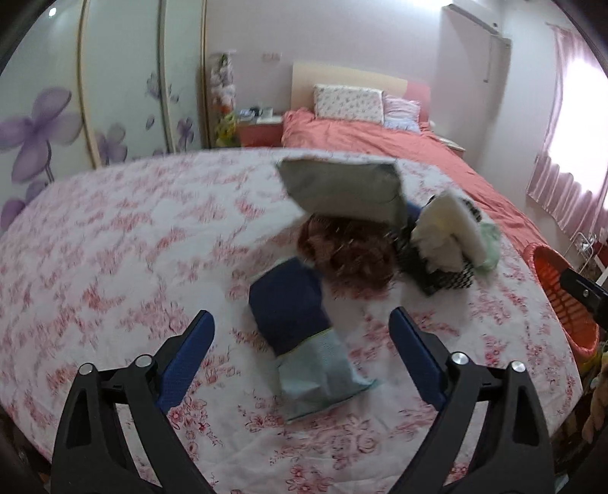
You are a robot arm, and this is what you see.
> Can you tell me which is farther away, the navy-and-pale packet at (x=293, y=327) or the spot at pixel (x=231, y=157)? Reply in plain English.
From the camera's viewpoint, the farther of the navy-and-pale packet at (x=293, y=327) and the spot at pixel (x=231, y=157) is the spot at pixel (x=231, y=157).
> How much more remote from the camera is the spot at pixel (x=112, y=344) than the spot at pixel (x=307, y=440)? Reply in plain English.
The additional distance from the camera to the spot at pixel (x=112, y=344), beyond the spot at pixel (x=307, y=440), is 1.0 inches.
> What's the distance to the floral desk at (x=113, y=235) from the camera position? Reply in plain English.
From the viewpoint of this photo, the floral desk at (x=113, y=235) is 9.0 inches away.
